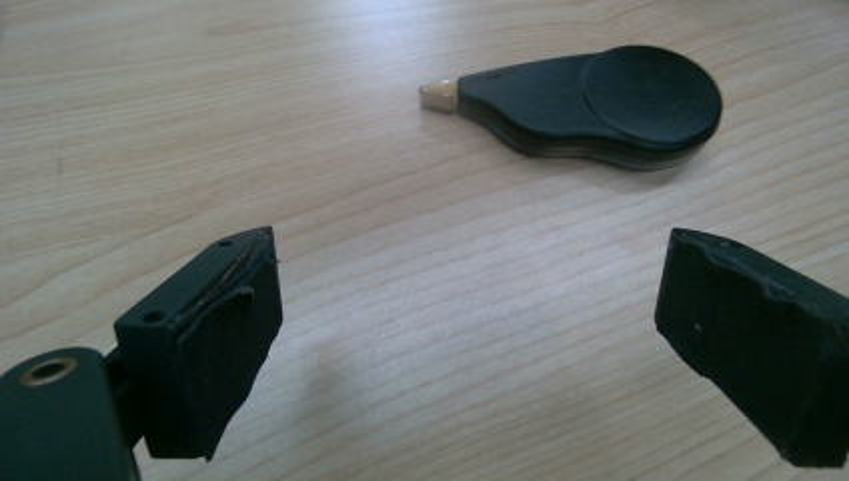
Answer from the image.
In the real world, the longest dimension of the black teardrop-shaped correction tape at 619,105 is about ninety-nine millimetres.
